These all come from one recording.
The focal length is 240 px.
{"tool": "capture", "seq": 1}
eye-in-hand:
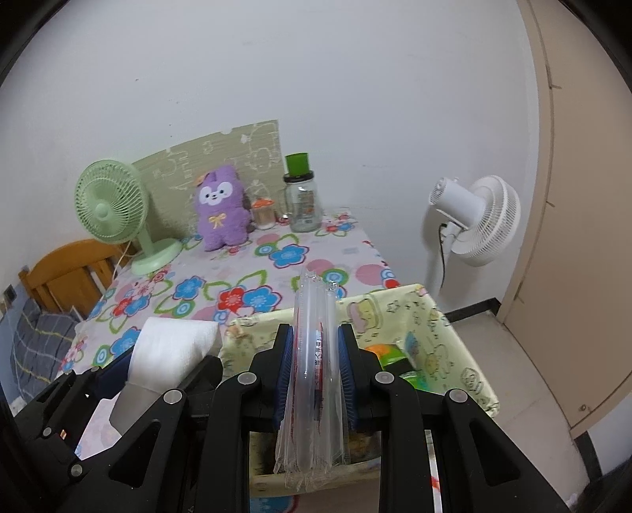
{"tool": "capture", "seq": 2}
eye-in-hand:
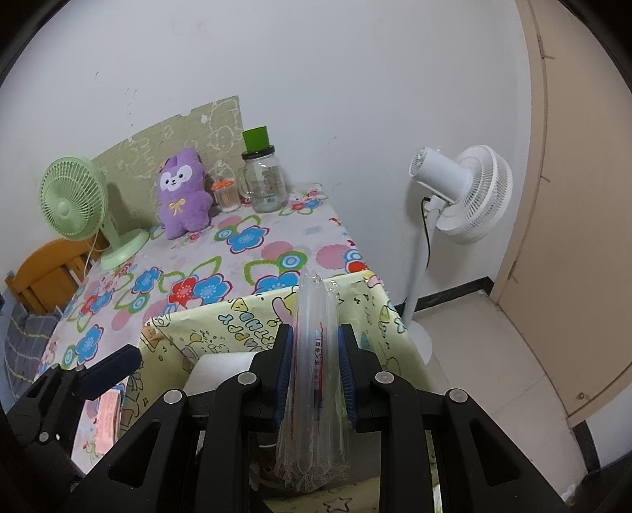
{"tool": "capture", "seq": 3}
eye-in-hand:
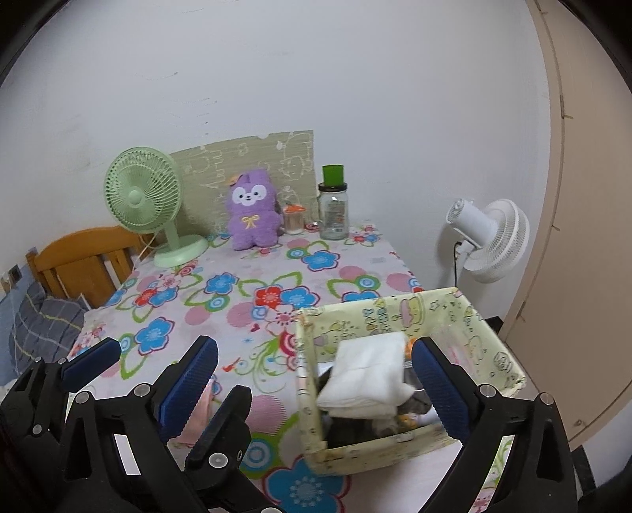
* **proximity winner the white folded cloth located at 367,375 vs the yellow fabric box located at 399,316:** the white folded cloth
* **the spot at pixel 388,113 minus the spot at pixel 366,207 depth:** -148 mm
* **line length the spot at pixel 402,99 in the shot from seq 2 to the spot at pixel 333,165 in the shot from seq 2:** 286 mm
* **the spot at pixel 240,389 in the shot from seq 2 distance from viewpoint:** 71 mm
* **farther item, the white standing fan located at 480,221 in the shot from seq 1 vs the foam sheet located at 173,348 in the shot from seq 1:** the white standing fan
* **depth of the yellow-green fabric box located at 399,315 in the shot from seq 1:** 244 mm
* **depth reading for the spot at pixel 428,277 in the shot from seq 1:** 922 mm
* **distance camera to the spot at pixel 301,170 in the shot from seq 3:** 660 mm
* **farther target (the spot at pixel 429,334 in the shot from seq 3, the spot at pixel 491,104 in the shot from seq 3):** the spot at pixel 491,104 in the shot from seq 3
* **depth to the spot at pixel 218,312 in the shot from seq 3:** 403 mm
